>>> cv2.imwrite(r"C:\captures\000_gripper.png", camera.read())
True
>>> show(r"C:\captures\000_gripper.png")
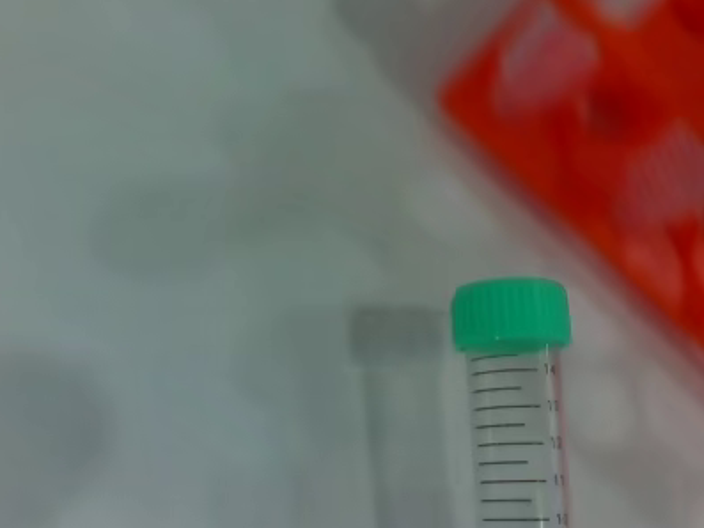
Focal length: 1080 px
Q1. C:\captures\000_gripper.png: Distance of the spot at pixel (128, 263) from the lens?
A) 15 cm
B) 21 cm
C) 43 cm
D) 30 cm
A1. B

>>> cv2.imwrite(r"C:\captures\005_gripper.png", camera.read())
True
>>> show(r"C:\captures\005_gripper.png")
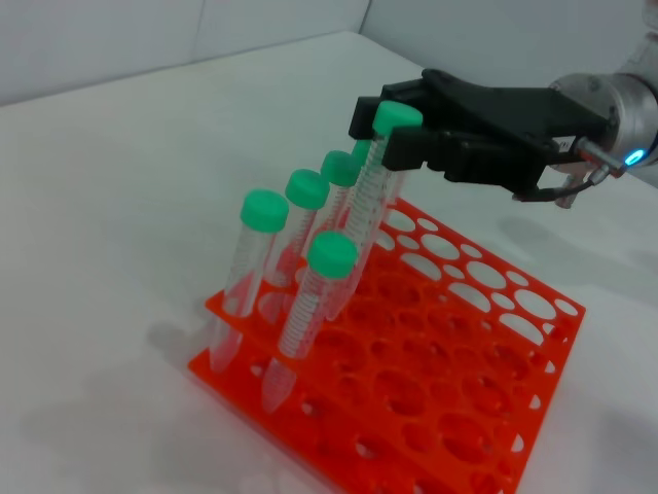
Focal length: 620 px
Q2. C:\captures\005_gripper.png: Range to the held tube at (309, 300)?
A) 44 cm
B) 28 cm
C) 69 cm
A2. B

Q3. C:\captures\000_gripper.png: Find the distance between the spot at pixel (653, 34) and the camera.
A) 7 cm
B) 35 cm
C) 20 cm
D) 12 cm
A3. C

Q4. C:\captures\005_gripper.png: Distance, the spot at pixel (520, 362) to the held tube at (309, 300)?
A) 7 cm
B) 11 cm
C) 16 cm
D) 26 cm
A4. C

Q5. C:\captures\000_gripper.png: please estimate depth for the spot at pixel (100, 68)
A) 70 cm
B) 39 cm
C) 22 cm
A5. C

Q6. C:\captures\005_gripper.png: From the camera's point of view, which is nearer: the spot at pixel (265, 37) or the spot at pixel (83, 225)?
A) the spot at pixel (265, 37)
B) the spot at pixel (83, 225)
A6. B

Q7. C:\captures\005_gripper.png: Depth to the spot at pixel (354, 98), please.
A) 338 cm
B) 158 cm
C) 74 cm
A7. C

